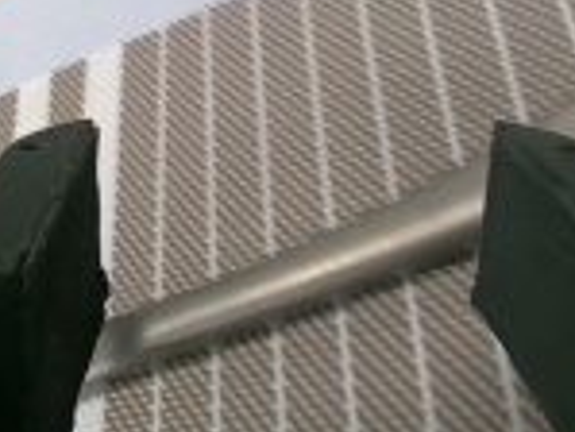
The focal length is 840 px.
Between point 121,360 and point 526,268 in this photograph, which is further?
point 121,360

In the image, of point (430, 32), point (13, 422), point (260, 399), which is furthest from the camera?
point (430, 32)

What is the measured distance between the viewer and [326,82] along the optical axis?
18.1cm

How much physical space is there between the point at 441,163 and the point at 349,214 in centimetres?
2.0

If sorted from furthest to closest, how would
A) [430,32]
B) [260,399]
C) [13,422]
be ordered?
[430,32]
[260,399]
[13,422]

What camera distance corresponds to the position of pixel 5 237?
3.06 inches

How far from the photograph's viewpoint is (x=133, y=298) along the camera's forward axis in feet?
0.58

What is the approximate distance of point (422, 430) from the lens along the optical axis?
14.0 cm

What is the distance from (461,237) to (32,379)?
91 mm

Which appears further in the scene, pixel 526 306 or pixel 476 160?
pixel 476 160

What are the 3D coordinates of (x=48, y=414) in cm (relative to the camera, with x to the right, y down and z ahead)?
(-2.3, 1.9, 8.0)

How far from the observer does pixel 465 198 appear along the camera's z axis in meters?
0.15

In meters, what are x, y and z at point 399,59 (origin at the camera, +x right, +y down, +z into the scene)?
(0.023, -0.033, 0.175)

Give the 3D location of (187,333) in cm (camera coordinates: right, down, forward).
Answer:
(-1.9, 2.2, 16.3)

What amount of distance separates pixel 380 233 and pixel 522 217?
60 mm

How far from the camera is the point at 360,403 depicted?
14.6 cm

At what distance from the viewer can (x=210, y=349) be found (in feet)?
0.53

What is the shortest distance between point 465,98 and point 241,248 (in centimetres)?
5.3

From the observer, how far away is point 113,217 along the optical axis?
0.620 feet

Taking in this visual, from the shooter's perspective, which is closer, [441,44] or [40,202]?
[40,202]

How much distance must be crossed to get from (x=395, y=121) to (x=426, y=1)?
3.0 centimetres

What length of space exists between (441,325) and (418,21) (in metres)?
0.07

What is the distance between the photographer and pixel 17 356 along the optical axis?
7.4 centimetres
